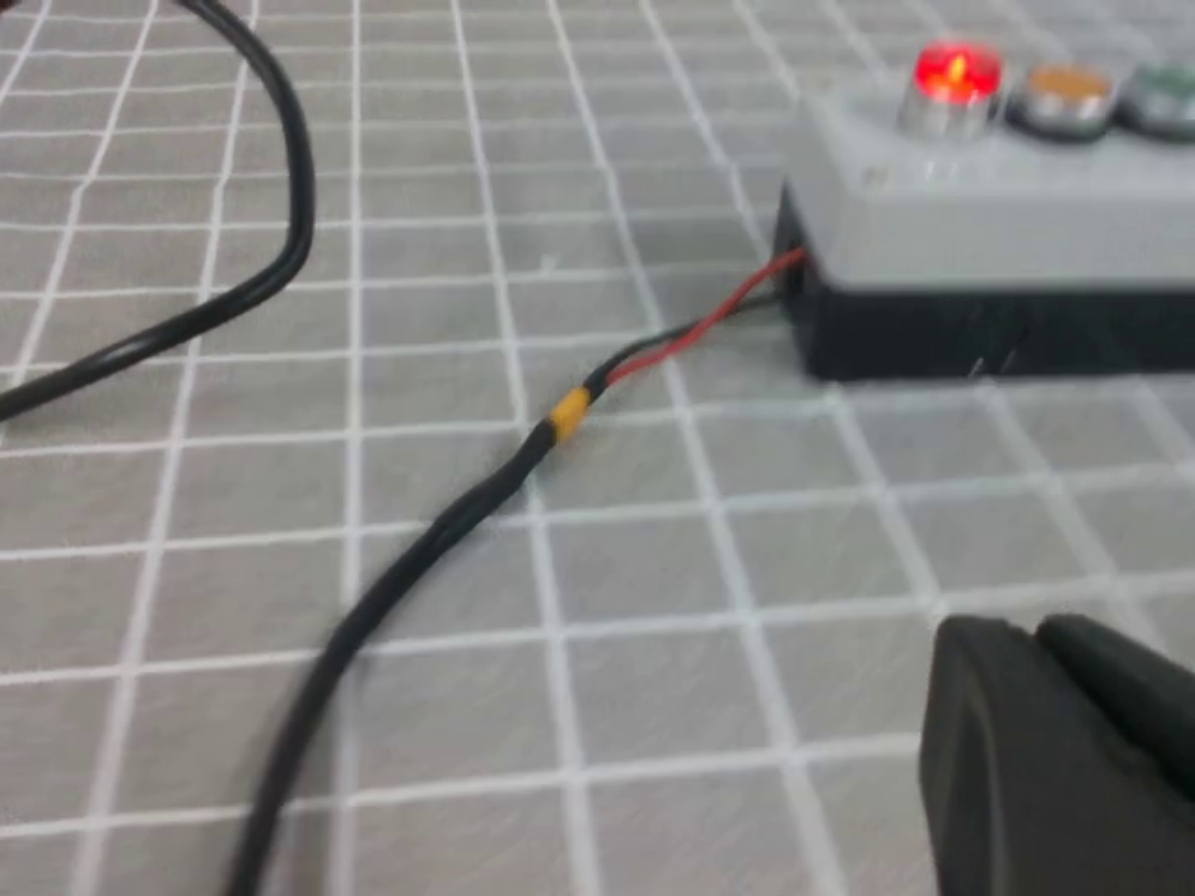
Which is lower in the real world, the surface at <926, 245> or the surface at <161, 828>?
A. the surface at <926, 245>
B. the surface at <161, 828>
B.
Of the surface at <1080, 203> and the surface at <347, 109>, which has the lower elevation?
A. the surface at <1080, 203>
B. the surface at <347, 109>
B.
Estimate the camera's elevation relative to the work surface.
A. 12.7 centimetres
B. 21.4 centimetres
B.
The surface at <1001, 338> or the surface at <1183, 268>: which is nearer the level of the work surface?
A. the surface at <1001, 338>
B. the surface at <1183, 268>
A.
